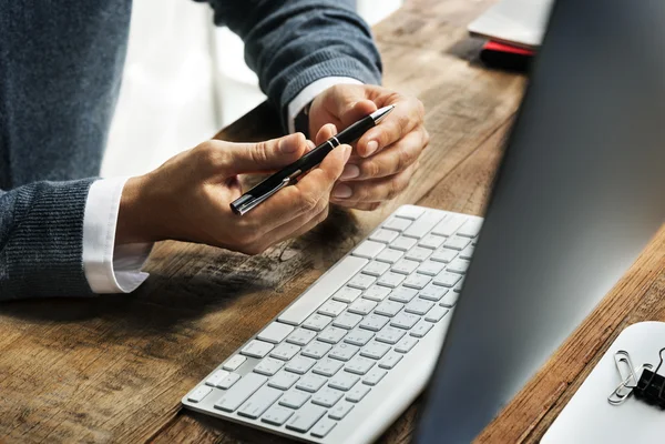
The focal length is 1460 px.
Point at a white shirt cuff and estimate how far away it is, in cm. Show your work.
Position in the image: (103, 246)
Edge pixels: (99, 180), (119, 292)
Apparent span = √((119 - 99)² + (292 - 180)²) = 114 px
Real span ≈ 7.9 cm
Distance = focal length × real span / apparent span = 1460 × 7.9 / 114 = 101.2 cm
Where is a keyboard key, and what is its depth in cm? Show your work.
Position in the image: (321, 290)
Edge pixels: (284, 322), (360, 258)
Apparent span = √((360 - 284)² + (322 - 258)²) = 99 px
Real span ≈ 6.7 cm
Distance = focal length × real span / apparent span = 1460 × 6.7 / 99 = 98.8 cm
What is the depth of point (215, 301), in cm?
99.5
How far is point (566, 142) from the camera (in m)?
0.657
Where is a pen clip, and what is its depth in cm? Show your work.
Position in the image: (258, 199)
Edge pixels: (235, 211), (290, 180)
Apparent span = √((290 - 235)² + (211 - 180)²) = 63 px
Real span ≈ 4.3 cm
Distance = focal length × real span / apparent span = 1460 × 4.3 / 63 = 99.7 cm
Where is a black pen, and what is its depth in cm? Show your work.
Position in the image: (306, 163)
Edge pixels: (233, 211), (394, 106)
Apparent span = √((394 - 233)² + (211 - 106)²) = 192 px
Real span ≈ 13.3 cm
Distance = focal length × real span / apparent span = 1460 × 13.3 / 192 = 101.1 cm
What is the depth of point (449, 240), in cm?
102.6
